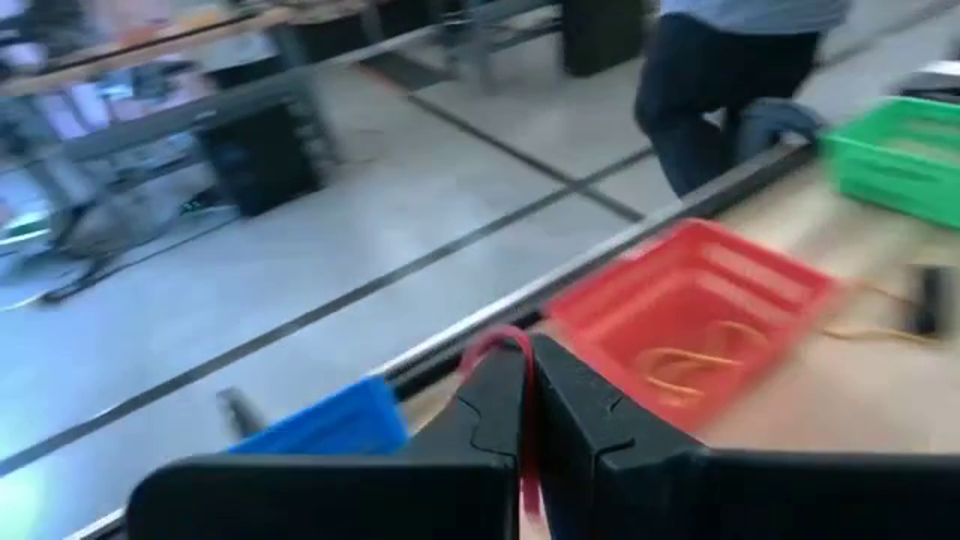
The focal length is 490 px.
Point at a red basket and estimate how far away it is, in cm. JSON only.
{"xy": [698, 293], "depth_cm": 38.8}
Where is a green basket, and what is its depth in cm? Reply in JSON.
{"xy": [905, 179], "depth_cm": 40.5}
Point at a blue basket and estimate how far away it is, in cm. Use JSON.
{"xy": [351, 425], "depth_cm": 30.9}
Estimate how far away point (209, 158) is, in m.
2.500
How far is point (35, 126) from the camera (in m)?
2.469
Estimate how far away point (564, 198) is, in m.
2.289
